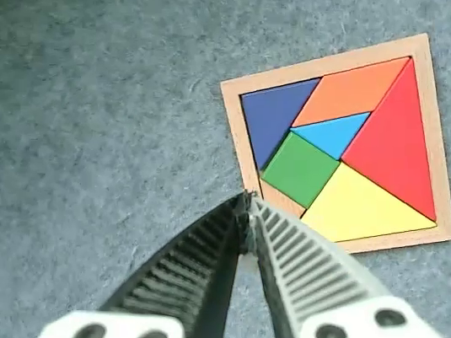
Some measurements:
| the small wood-coloured triangle @ (x=277, y=197) camera range | 237 mm |
| the red triangle @ (x=392, y=149) / the dark blue triangle @ (x=270, y=110) distance | 75 mm |
| the yellow triangle @ (x=362, y=208) camera distance | 231 mm |
